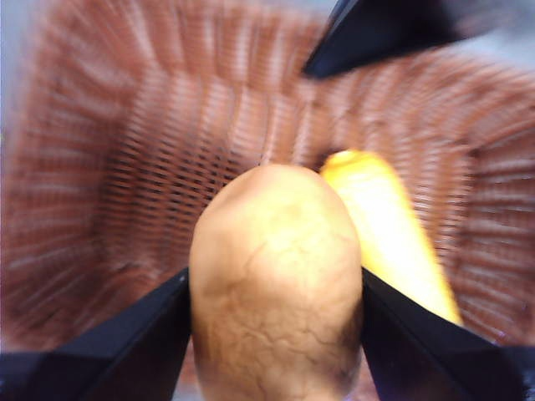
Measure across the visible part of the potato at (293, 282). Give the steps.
Physical size ≈ 4.8 cm
Edges: (190, 282), (361, 282)
Apparent size = 361 - 190 = 171 px
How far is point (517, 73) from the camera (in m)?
0.197
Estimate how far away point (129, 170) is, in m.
0.227
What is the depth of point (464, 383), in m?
0.068
